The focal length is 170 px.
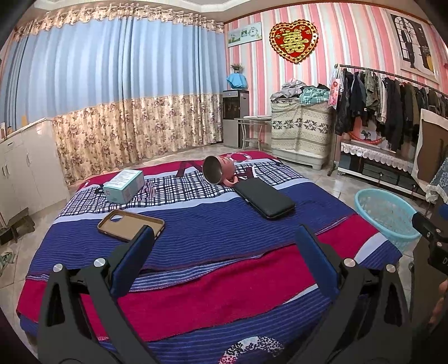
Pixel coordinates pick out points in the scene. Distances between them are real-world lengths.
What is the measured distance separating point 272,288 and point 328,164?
2.30 m

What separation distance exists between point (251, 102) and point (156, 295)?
3.06m

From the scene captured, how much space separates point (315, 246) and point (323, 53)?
107.29 inches

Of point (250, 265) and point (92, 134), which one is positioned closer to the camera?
point (250, 265)

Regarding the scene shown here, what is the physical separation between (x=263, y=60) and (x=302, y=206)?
2.87 meters

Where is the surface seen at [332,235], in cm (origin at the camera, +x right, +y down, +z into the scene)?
(19.8, 10.4, 25.7)

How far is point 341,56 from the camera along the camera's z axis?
1477 mm

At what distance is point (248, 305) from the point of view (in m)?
0.16

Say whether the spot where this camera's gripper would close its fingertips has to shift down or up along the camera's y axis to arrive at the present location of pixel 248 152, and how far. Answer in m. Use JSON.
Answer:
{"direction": "up", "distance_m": 0.133}

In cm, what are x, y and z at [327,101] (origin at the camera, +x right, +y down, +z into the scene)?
(116.8, -85.7, 155.5)

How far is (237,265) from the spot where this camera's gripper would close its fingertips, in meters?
0.13

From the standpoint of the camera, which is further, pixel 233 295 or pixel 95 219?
pixel 95 219

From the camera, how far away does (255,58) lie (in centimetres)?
242.1

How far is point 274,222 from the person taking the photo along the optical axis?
1.031 feet

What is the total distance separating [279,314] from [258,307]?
27 mm

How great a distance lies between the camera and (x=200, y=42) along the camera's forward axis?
2.30 metres

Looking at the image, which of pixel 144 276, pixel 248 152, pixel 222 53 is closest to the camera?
pixel 144 276

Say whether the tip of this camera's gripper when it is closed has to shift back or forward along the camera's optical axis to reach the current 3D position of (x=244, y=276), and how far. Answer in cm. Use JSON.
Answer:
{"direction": "forward", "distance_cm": 7.5}

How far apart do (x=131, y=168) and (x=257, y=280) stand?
2.39m

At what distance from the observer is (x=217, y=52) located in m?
2.60

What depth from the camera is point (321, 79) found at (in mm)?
1835

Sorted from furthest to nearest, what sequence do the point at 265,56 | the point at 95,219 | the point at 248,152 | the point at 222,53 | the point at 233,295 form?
the point at 222,53, the point at 265,56, the point at 248,152, the point at 95,219, the point at 233,295

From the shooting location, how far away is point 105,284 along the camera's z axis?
0.05 meters

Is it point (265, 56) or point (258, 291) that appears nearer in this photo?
point (258, 291)

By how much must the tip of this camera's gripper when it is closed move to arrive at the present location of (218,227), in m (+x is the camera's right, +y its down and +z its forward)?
(-0.010, 0.055, 0.179)

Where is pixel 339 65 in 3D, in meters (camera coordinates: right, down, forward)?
(1.377, -1.344, 1.379)

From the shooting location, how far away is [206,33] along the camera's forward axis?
90.98 inches
